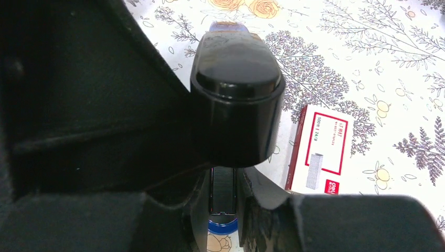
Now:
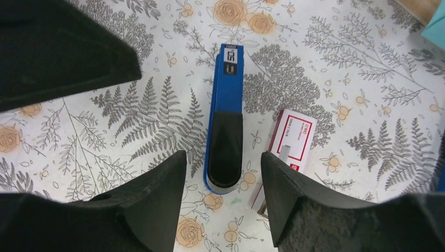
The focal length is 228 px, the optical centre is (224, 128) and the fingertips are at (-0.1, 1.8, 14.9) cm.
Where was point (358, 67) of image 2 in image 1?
[390, 54]
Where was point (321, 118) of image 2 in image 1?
[356, 117]
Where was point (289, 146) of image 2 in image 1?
[321, 154]
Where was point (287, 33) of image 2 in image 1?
[297, 17]
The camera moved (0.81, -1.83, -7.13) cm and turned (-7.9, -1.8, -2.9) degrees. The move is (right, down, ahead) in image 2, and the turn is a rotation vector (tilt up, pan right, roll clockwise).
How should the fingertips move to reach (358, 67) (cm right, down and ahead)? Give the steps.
Same point in image 1: (390, 54)
Lens distortion: small
With the camera's turn undone = (390, 54) rotated by (7.9, 1.8, 2.9) degrees = (416, 25)
Shift in x = 416 - 358 = 58 px
Pixels from centre = 416 - 224 = 192 px
Depth = (focal length * move right - pixels from centre * move ahead) / shift = (228 * 0.81 - 192 * (-7.13)) / 58 = (184.68 - (-1368.96)) / 58 = 1553.64 / 58 = 26.8 cm
Right of the camera: about 15.9 cm
Down from the camera: about -7.2 cm
From the fingertips = (right, down, depth) - fingertips = (15.9, -7.2, 26.8) - (-0.1, 1.8, 14.9) = (16.0, -9.0, 11.9) cm
Would the fingertips close on that exact spot? no
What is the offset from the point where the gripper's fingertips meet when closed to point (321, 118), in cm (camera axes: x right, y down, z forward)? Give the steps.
Same point in image 1: (356, 117)
Lens distortion: small
With the camera's turn undone = (356, 117) rotated by (7.9, 1.8, 2.9) degrees = (369, 92)
Shift in x = 369 - 321 = 48 px
Pixels from centre = 369 - 224 = 145 px
Depth = (focal length * move right - pixels from centre * move ahead) / shift = (228 * 0.81 - 145 * (-7.13)) / 48 = (184.68 - (-1033.85)) / 48 = 1218.53 / 48 = 25.4 cm
Right of the camera = (x - centre x) * depth / focal length = (321 - 224) * 25.4 / 228 = 10.8 cm
Down from the camera = (y - centre y) * depth / focal length = (118 - 128) * 25.4 / 228 = -1.1 cm
From the fingertips = (right, down, depth) - fingertips = (10.8, -1.1, 25.4) - (-0.1, 1.8, 14.9) = (10.9, -2.9, 10.5) cm
Would the fingertips close on that exact spot? no
